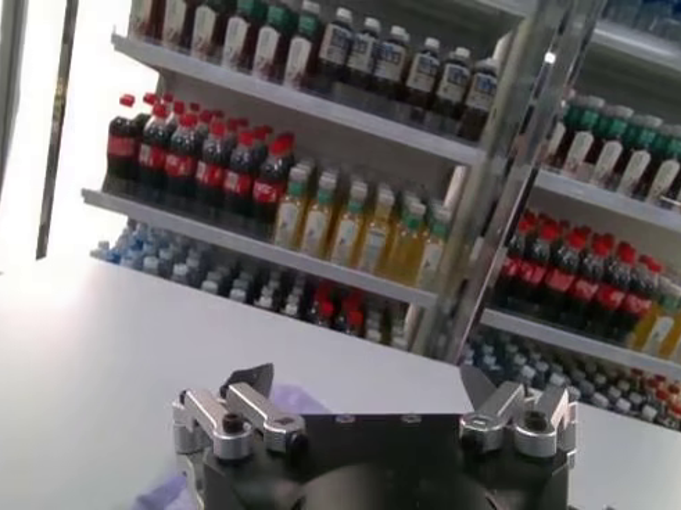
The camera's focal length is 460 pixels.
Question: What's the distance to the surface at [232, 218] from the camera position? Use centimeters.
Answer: About 110.6cm.

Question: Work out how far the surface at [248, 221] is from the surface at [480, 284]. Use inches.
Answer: About 22.0in.

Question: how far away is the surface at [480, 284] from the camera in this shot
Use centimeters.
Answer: About 100.2cm.

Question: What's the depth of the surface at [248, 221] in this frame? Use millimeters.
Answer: About 1110mm.

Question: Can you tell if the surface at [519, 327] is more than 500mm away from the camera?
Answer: Yes.

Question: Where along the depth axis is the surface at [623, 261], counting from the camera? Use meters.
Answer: About 1.123m.

